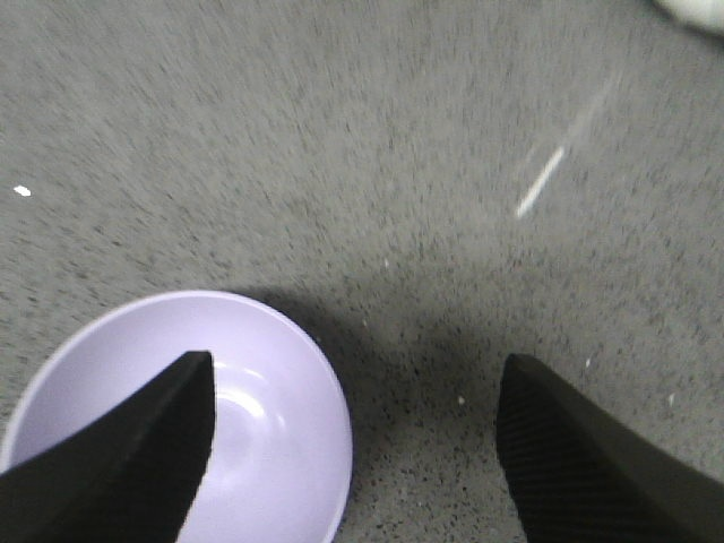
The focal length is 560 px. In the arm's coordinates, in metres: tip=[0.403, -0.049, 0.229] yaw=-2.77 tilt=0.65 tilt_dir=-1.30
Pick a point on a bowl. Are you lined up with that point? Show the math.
Bowl: pixel (284, 453)
Spot straight below the gripper: (335, 404)
Offset right in the image ~ -0.021 m
Offset up in the image ~ -0.022 m
Image right, in the arm's axes = (cos(yaw), sin(yaw)) = (cos(-2.77), sin(-2.77)) = (-0.932, -0.363)
Image up, in the arm's axes = (-sin(yaw), cos(yaw)) = (0.363, -0.932)
Move = offset right * image right + offset up * image up = -0.021 * (-0.932, -0.363) + (-0.022) * (0.363, -0.932) = (0.012, 0.028) m
Goal = tip + move = (0.403, -0.049) + (0.012, 0.028) = (0.415, -0.021) m
Distance to move = sqrt(0.012**2 + 0.028**2) = 0.030 m
Lined up (within 0.02 m)? 0.030 >= 0.02, so no
